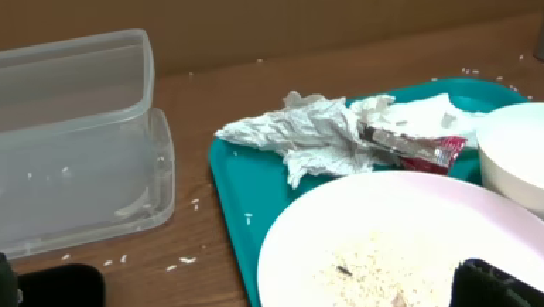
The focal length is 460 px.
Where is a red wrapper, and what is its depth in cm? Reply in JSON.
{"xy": [423, 154], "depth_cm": 34.4}
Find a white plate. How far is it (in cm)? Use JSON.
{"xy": [385, 200], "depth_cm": 33.0}
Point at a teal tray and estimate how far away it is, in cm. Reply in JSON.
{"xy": [256, 193], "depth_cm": 37.7}
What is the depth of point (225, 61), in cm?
62.0
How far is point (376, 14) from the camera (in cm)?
62.5
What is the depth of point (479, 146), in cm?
32.3
